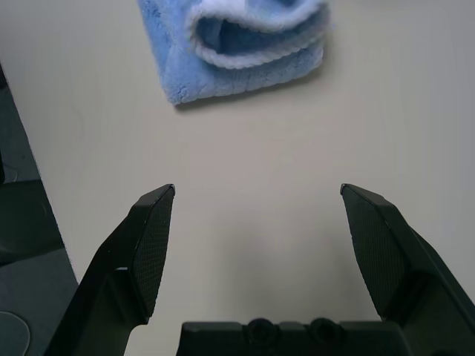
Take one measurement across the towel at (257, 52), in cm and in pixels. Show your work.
True size ≈ 13.1 cm
Opposite edges: (153, 52), (322, 52)
Apparent size = 322 - 153 = 169 px
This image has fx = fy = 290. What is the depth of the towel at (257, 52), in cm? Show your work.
Distance from the camera = focal length · true size / apparent size = 290 · 13.1 / 169 = 22.5 cm
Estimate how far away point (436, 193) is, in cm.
22.6
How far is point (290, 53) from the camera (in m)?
0.211
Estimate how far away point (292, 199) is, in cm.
22.6
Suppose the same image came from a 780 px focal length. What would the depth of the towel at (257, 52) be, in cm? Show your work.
Distance from the camera = focal length · true size / apparent size = 780 · 13.1 / 169 = 60.5 cm
